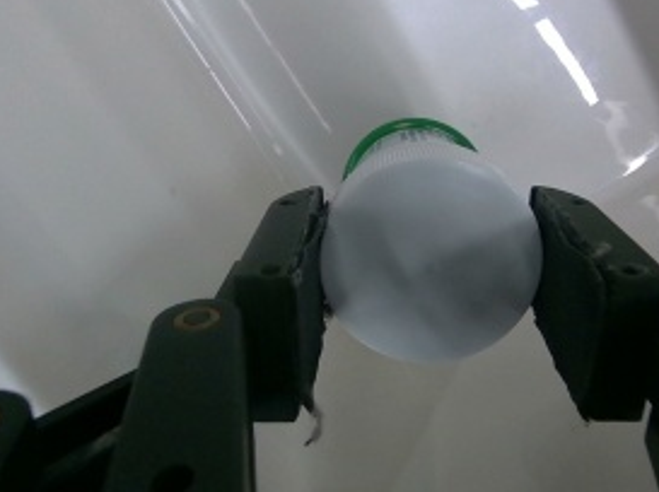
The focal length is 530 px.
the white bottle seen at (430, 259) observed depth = 8.7 centimetres
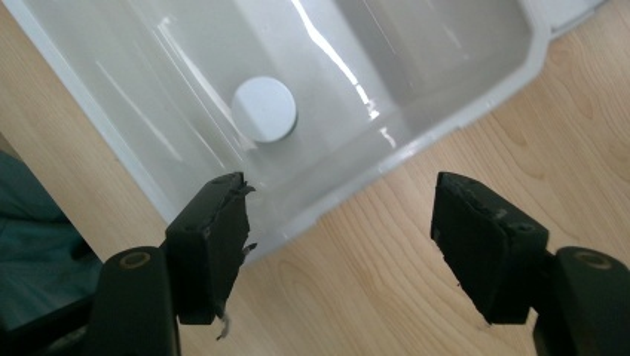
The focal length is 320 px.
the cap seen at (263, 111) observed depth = 20.2 centimetres
